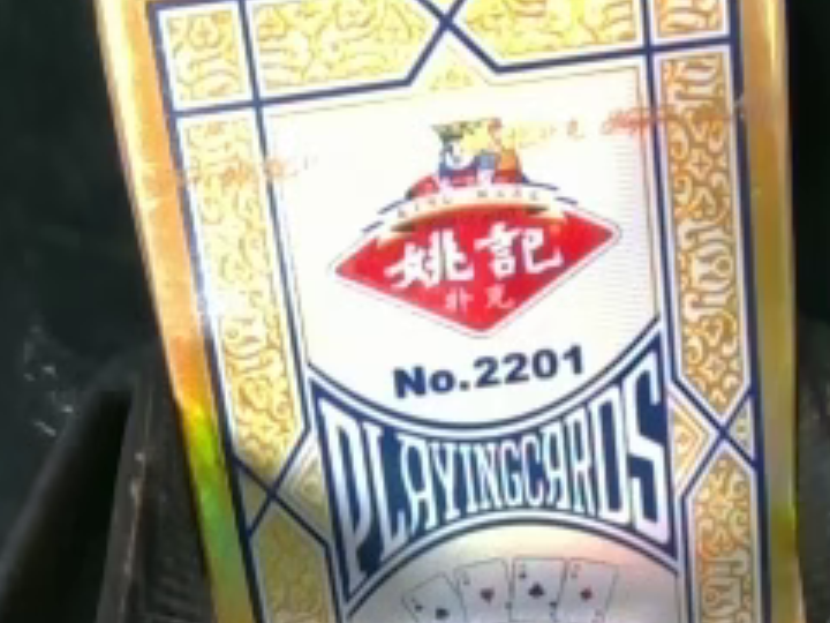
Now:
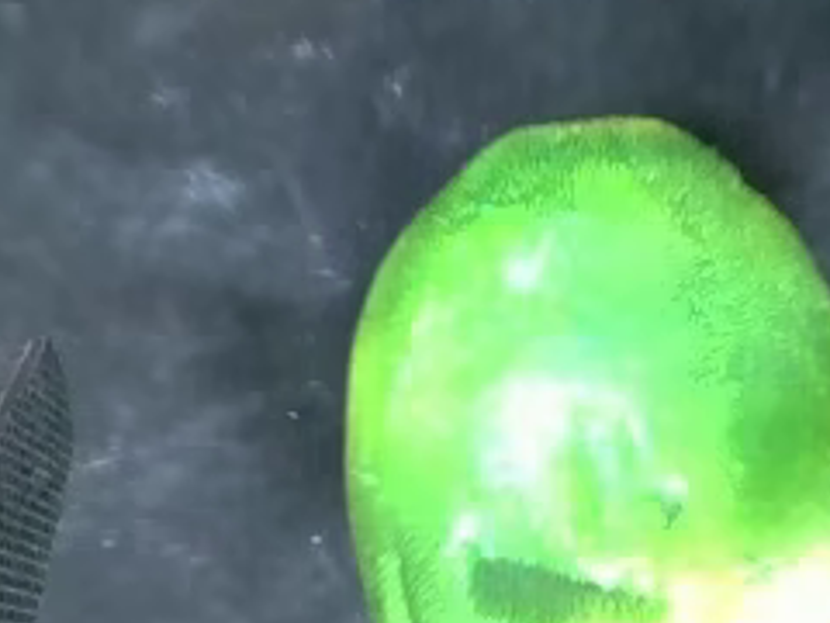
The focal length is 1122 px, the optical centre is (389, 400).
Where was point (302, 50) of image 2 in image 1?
out of view
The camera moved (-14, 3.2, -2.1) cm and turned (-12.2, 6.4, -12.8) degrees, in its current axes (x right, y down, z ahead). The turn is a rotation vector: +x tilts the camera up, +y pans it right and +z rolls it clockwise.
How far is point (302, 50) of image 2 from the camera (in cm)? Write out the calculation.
In image 1: out of view, so can't triangulate
Depth by eye ≈ 14.6 cm
